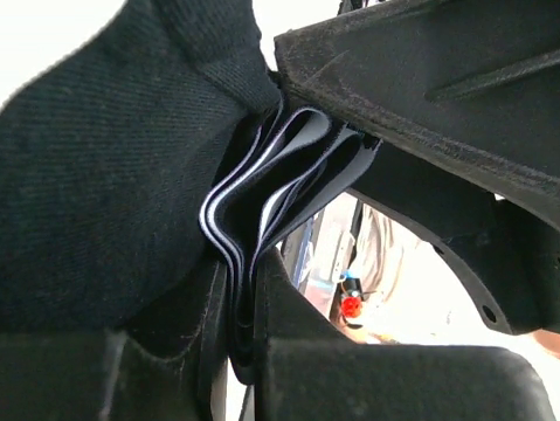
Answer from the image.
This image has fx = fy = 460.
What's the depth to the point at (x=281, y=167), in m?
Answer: 0.119 m
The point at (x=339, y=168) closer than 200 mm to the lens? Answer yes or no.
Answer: yes
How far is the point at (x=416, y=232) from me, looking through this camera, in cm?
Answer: 17.2 cm
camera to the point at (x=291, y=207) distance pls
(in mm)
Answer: 125 mm
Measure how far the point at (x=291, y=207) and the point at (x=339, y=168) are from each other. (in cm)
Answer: 1.7 cm
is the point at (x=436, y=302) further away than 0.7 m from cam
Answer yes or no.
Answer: yes
